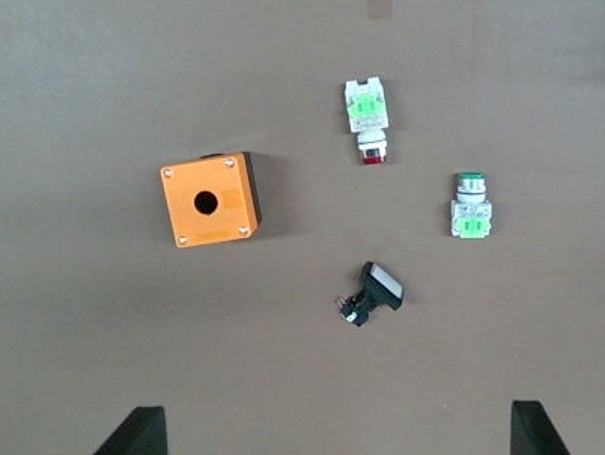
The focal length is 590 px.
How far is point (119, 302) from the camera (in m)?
0.613
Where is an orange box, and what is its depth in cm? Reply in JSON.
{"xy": [209, 190], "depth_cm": 53.2}
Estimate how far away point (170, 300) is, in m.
0.614
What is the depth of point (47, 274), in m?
0.605
